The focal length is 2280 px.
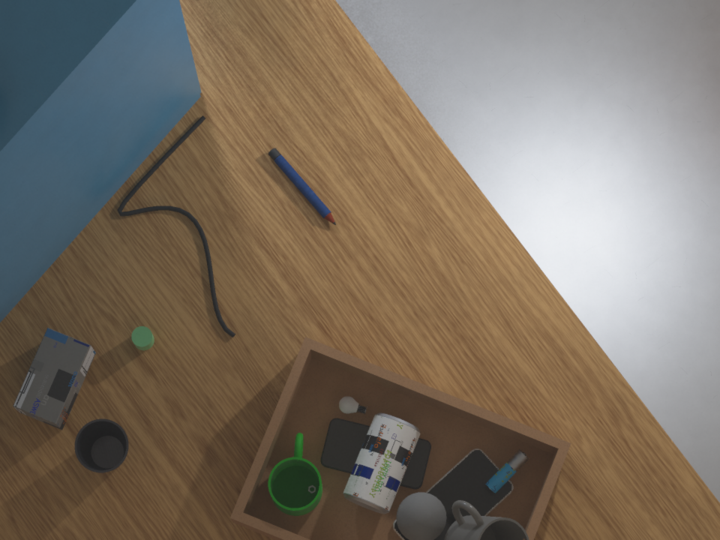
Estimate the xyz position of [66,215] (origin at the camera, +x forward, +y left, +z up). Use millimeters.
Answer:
(3016, 389, 72)

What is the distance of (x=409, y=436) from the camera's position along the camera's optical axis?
302.8cm

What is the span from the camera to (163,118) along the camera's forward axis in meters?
3.090

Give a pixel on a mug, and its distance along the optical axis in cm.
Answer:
(295, 483), 306.9 cm

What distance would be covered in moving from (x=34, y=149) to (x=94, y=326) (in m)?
0.487

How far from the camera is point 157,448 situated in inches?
121.44

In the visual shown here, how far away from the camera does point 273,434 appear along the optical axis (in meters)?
3.013

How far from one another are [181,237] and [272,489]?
37.1 centimetres

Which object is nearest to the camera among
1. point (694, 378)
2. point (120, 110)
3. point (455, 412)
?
point (120, 110)

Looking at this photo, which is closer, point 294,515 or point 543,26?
point 294,515

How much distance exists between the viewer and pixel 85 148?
2.869 meters

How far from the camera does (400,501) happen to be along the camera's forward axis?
306.9cm

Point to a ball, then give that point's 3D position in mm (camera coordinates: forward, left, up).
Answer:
[421, 517], at (2991, -80, -324)

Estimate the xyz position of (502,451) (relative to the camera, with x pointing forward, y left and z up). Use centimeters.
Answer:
(308.3, -19.3, -24.5)

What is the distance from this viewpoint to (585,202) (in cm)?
390.2

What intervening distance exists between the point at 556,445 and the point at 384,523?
0.257 metres

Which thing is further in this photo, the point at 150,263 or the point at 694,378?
the point at 694,378

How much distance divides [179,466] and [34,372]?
0.234m

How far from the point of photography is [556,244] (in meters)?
3.888
